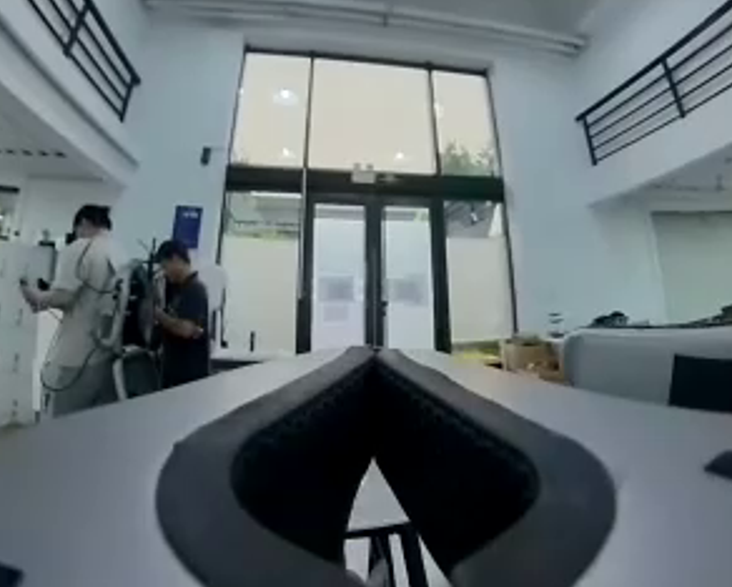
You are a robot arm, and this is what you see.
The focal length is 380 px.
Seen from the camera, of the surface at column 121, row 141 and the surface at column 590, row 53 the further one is the surface at column 590, row 53.
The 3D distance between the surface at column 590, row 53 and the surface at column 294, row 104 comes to 4.36 m.
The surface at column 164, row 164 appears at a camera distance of 3.69 m.
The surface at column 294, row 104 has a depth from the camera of 4.26 m.
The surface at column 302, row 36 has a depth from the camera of 3.98 m.
